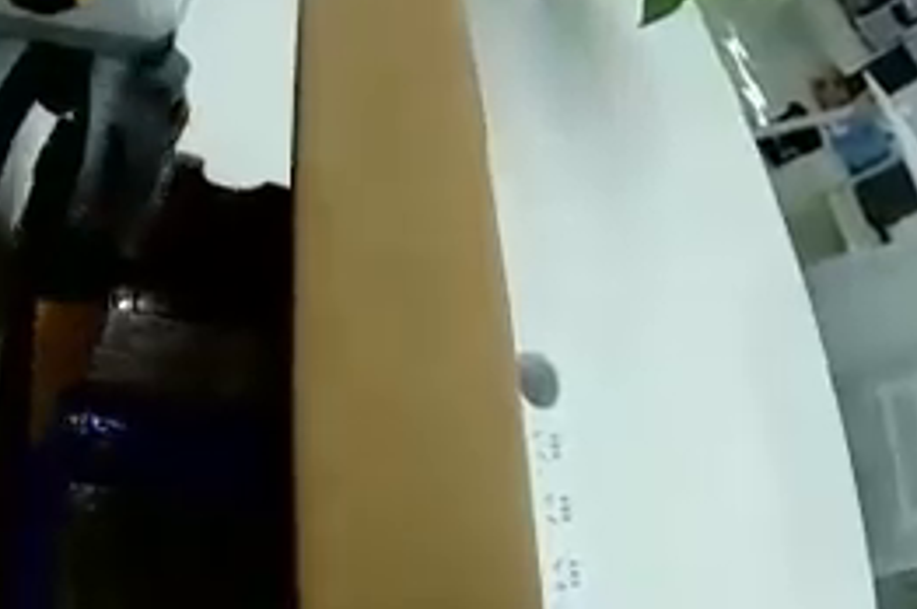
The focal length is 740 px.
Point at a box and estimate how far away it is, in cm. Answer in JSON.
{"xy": [421, 572], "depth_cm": 10.9}
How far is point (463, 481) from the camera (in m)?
0.116
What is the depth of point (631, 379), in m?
0.552
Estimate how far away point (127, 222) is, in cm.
21.5
